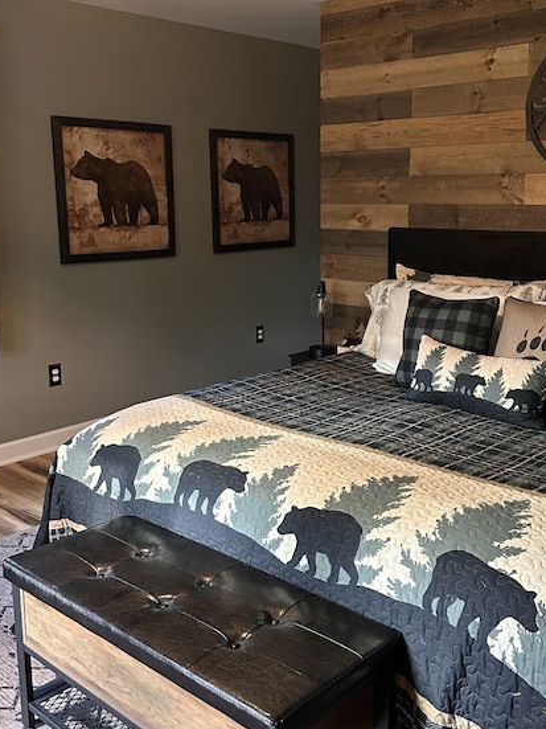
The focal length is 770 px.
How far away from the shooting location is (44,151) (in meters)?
4.15

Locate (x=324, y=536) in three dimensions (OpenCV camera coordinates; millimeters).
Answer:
(125, 411, 1870)

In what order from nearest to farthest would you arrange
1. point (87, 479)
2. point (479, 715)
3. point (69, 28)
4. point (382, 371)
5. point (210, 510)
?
point (479, 715) < point (210, 510) < point (87, 479) < point (382, 371) < point (69, 28)

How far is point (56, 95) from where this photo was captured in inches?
163

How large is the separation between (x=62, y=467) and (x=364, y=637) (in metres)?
1.32

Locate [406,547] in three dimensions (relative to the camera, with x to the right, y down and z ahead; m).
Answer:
(0.30, 0.41, 1.74)

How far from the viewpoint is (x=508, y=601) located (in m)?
1.56

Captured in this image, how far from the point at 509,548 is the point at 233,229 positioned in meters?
3.88

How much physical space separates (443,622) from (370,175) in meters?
2.89

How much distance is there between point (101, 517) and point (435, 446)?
3.51 feet

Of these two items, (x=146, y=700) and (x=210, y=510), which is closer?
(x=146, y=700)

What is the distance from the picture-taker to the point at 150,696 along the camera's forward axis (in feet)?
5.82

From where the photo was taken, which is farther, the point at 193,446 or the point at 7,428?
the point at 7,428

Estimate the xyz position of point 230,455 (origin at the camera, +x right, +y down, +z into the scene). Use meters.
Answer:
(-0.12, 0.26, 2.21)

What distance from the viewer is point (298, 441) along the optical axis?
2285 mm

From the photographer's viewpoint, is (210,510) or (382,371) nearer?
(210,510)

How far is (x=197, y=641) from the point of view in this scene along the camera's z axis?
1.66 meters

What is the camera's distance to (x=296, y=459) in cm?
214

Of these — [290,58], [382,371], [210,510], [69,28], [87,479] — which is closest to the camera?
[210,510]

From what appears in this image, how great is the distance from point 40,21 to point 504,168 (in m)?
2.54

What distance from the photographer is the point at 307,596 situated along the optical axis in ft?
6.03

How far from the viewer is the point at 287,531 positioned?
1.94m

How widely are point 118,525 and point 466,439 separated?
1056 millimetres
